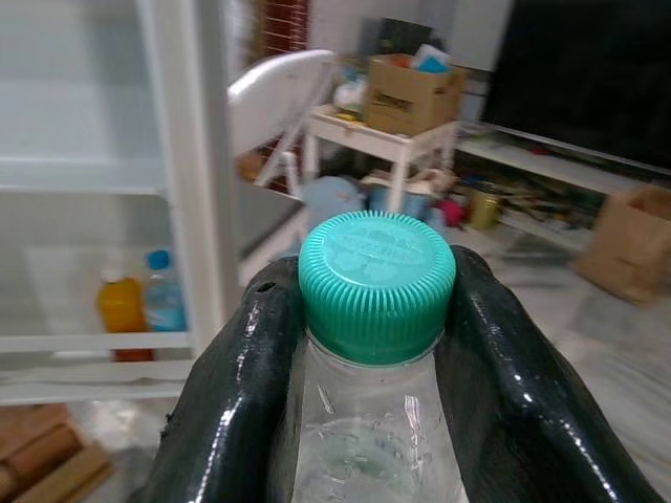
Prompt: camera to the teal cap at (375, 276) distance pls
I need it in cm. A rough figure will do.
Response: approx. 8 centimeters

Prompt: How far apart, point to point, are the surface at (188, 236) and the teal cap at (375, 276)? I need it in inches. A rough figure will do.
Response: approx. 18 inches

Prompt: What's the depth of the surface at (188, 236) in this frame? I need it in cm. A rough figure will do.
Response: approx. 50 centimeters

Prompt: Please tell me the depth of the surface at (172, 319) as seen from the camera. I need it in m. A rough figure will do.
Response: approx. 0.59 meters

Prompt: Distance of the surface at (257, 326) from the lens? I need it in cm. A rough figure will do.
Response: approx. 7 centimeters

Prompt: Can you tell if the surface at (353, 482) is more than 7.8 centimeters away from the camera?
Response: yes

